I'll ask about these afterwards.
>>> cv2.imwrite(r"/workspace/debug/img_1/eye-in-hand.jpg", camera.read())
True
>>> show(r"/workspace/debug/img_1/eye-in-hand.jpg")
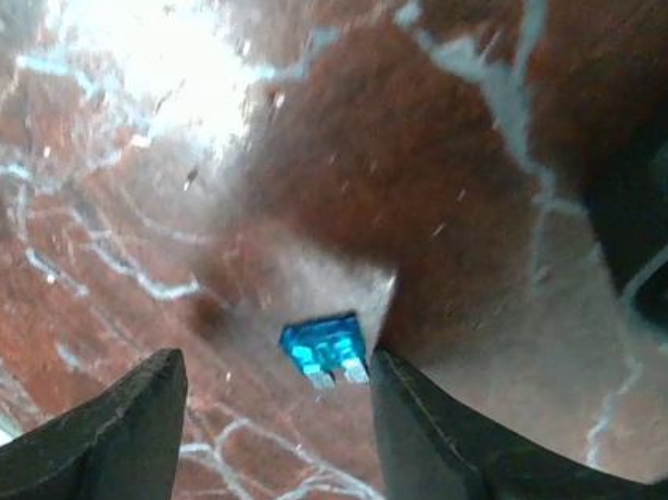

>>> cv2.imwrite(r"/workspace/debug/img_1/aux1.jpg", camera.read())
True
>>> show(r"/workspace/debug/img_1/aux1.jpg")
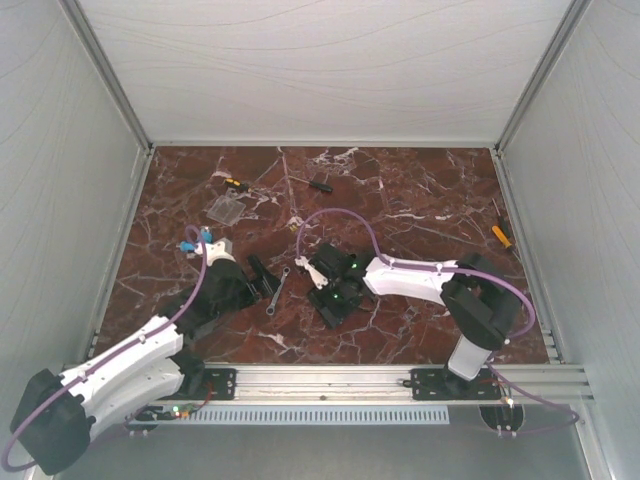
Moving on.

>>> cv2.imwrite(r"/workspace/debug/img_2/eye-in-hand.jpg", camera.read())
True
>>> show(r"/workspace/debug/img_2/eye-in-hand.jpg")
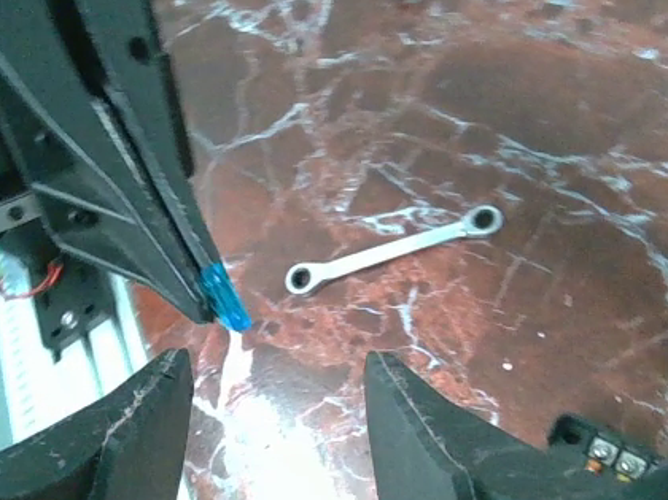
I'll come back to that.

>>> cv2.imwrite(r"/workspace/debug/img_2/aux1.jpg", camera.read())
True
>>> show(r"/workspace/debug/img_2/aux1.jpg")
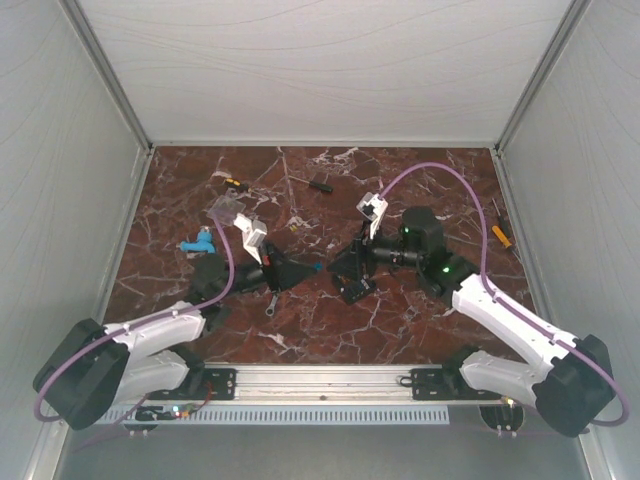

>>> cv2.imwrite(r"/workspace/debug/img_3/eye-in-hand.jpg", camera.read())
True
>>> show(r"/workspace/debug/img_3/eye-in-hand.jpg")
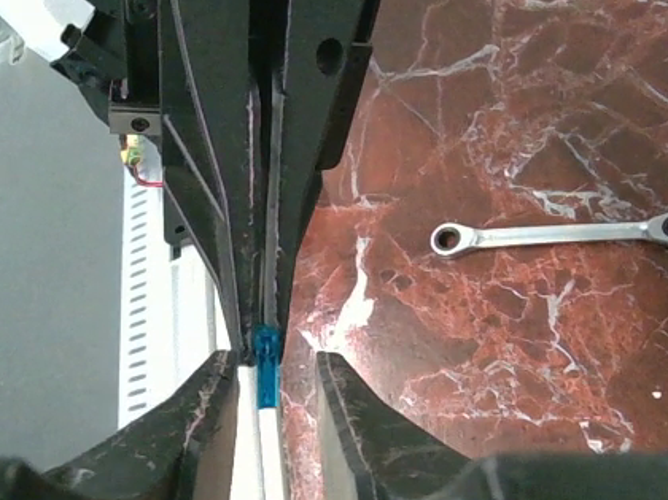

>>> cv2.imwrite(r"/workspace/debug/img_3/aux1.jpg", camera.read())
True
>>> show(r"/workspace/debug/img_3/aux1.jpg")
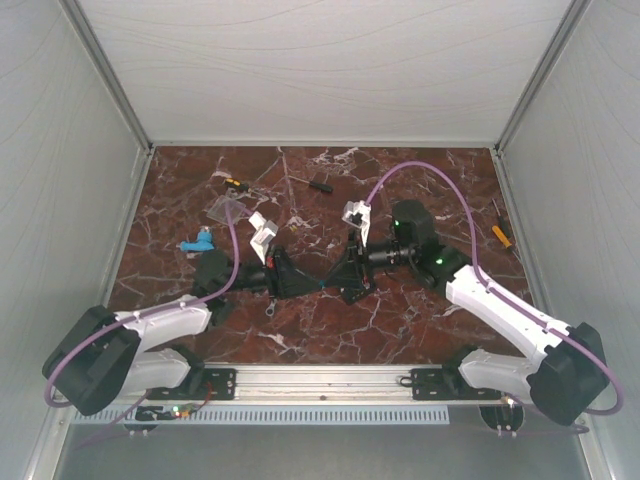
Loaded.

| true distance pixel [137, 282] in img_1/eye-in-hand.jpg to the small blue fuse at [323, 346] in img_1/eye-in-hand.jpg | 5cm |
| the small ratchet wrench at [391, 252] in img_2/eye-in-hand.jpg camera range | 39cm |
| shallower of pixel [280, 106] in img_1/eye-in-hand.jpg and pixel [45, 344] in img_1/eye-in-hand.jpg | Pixel [280, 106] in img_1/eye-in-hand.jpg |
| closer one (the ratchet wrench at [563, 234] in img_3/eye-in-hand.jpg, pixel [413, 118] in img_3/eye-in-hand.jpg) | The ratchet wrench at [563, 234] in img_3/eye-in-hand.jpg |
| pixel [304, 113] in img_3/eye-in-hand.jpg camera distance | 16cm |
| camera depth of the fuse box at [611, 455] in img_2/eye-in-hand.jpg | 29cm |
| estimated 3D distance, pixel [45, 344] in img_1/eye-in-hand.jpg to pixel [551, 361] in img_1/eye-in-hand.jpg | 13cm |
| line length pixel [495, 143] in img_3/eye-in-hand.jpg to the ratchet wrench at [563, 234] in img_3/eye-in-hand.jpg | 8cm |
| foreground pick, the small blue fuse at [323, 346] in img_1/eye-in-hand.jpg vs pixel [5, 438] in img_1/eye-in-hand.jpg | The small blue fuse at [323, 346] in img_1/eye-in-hand.jpg |
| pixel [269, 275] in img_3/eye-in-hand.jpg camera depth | 16cm |
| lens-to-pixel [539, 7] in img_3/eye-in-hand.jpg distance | 44cm |
